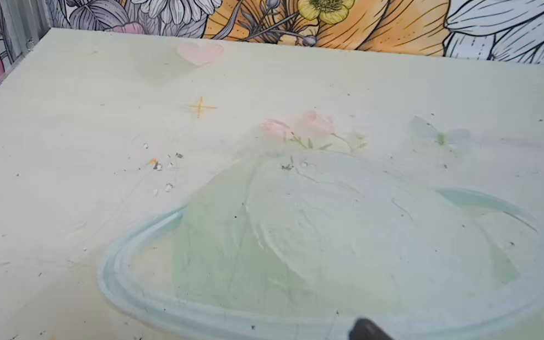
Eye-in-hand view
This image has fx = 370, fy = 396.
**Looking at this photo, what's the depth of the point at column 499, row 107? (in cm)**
38.7 centimeters

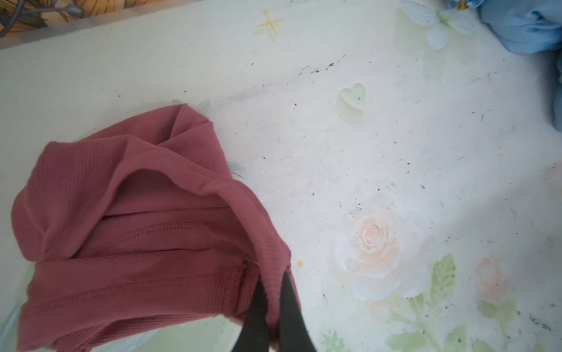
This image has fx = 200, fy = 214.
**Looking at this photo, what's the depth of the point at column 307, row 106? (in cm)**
23.7 centimeters

